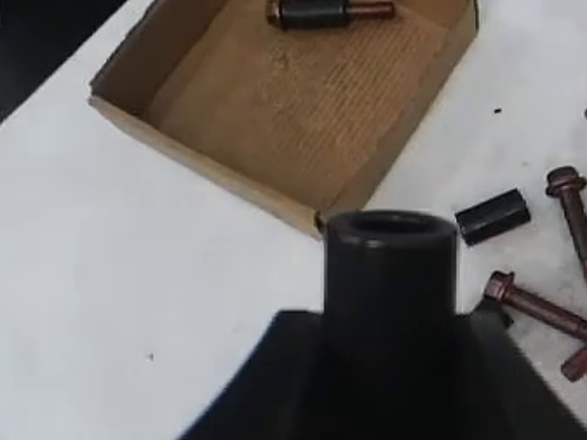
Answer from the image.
> Can you tell how far the black sleeve at (x=387, y=286) is from the camera? Use cm. Use a full sentence.
The camera sees the black sleeve at (x=387, y=286) at a depth of 10.4 cm.
> Under 80 cm from the camera, point (x=65, y=218)? Yes or no?
Yes.
> Estimate depth: point (x=284, y=348). Use cm. Use a full sentence.
The distance between the lens and point (x=284, y=348) is 10.4 cm.
> Would you say point (x=551, y=32) lies more than 80 cm from where the camera is? Yes or no?
No.
> Along the viewing direction, how far away is point (x=286, y=272)? Use cm. Use a full sentence.
From where the picture was taken, point (x=286, y=272) is about 44.1 cm away.
> Could you estimate how far point (x=307, y=23) is from the camera? Use cm. Use a full sentence.
Point (x=307, y=23) sits 47.6 cm from the camera.
> Report the depth value at point (x=465, y=28). Use cm. Use a full sentence.
The z-distance from the camera to point (x=465, y=28) is 43.7 cm.
> Estimate how far from the lens point (x=54, y=263) is. Use cm. Use a full sentence.
The camera sees point (x=54, y=263) at a depth of 48.9 cm.
